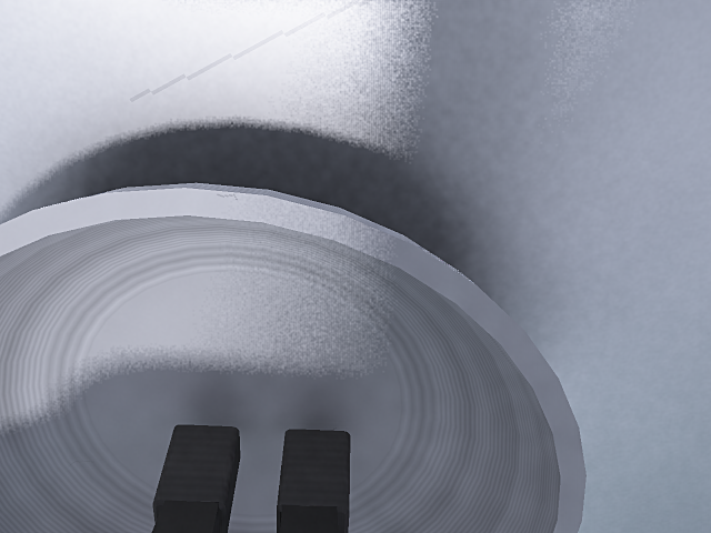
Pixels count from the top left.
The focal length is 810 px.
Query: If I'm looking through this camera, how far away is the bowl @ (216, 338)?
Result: Looks like 111 millimeters.
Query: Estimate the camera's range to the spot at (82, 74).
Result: The spot at (82, 74) sits about 96 millimeters away.
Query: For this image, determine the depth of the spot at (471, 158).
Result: Roughly 101 millimeters from the viewpoint.
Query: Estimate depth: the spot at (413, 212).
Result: 105 millimeters or so.
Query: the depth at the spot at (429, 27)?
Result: That's 93 millimeters.
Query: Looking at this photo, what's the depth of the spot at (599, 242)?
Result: 107 millimeters, roughly.
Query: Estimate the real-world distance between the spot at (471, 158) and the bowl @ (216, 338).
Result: My estimate is 42 millimeters.
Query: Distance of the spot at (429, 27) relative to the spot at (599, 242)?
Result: Somewhere around 37 millimeters.
